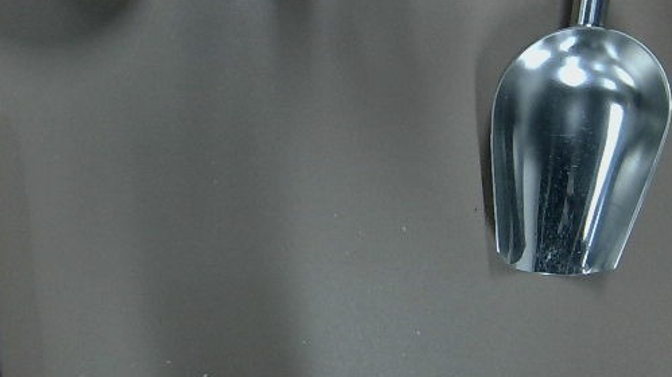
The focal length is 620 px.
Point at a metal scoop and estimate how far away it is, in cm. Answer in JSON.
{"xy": [581, 152], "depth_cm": 34.9}
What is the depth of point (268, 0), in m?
0.392
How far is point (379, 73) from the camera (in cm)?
38.7
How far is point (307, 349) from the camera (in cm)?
38.2
